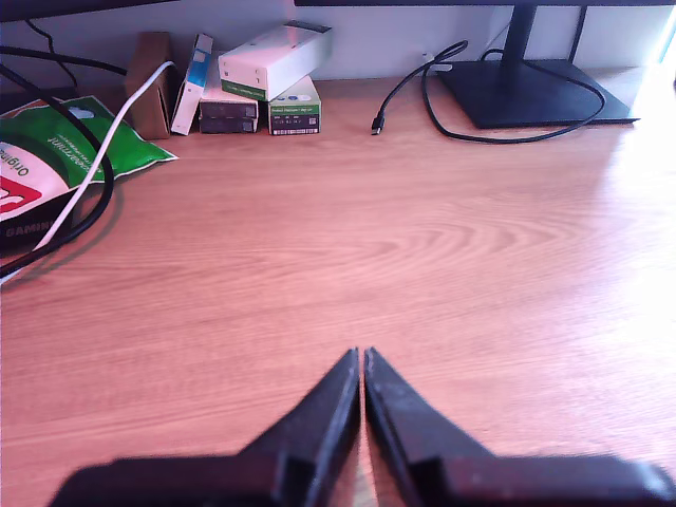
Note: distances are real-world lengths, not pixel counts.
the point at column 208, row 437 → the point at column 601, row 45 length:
714 millimetres
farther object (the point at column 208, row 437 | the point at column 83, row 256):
the point at column 83, row 256
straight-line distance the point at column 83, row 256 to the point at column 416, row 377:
257 millimetres
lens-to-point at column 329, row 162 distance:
469 millimetres
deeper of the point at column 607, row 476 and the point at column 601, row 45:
the point at column 601, row 45
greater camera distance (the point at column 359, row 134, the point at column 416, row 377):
the point at column 359, row 134
